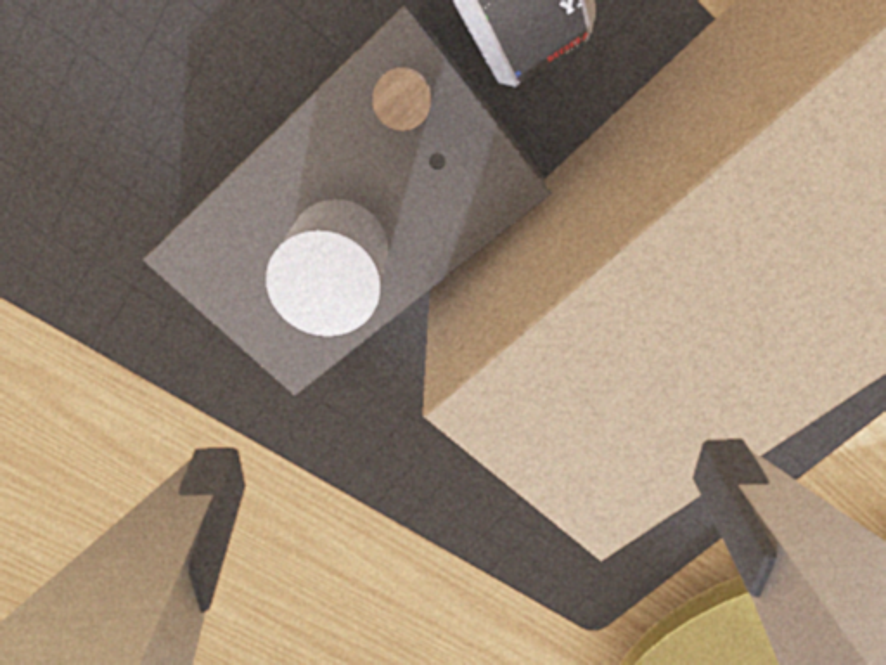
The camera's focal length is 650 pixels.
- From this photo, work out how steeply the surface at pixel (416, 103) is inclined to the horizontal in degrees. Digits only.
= 0
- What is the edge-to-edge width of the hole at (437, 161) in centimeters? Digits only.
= 0.6
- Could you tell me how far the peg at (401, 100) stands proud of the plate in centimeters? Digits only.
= 0.8
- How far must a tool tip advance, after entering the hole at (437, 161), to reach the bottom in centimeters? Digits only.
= 0.4
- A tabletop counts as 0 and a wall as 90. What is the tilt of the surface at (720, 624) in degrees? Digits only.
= 0
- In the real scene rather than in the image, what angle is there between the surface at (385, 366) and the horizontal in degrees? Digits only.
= 0
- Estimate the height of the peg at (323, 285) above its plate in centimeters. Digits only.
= 3.8
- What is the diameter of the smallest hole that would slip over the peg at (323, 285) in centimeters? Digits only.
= 3.8
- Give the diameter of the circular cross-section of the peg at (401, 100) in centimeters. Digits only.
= 2.0
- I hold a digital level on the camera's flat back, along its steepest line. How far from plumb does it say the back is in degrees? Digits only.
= 63
